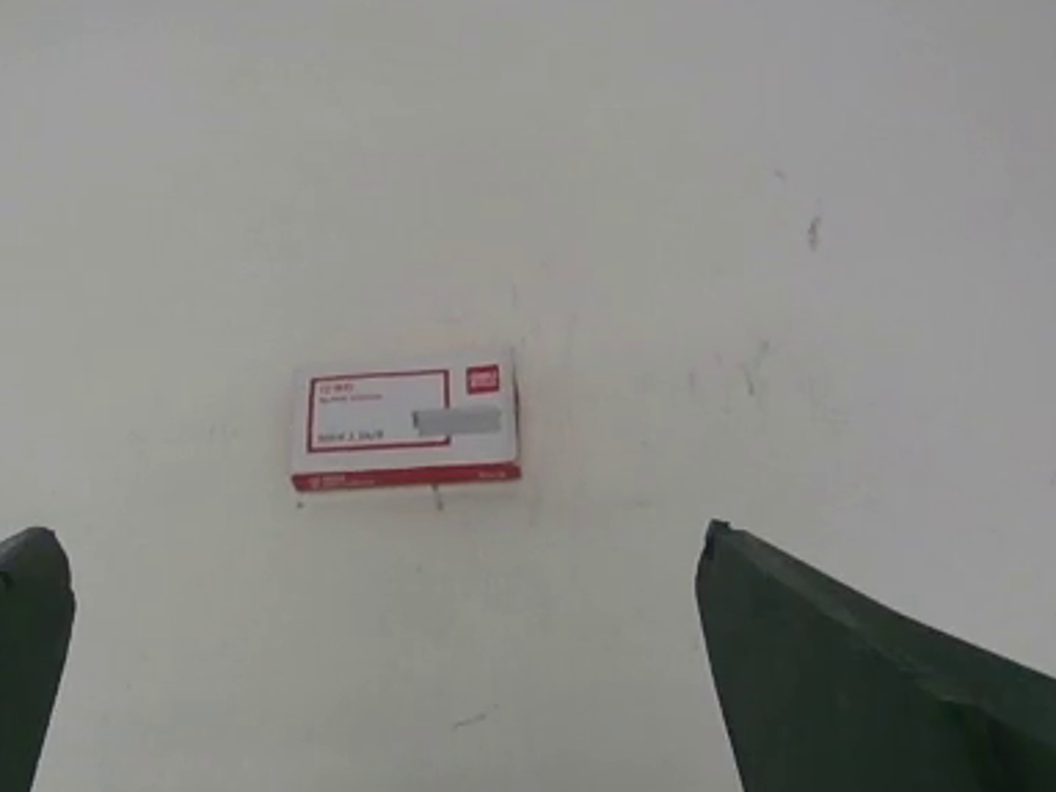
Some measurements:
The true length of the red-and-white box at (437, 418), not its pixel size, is 6.6 cm.
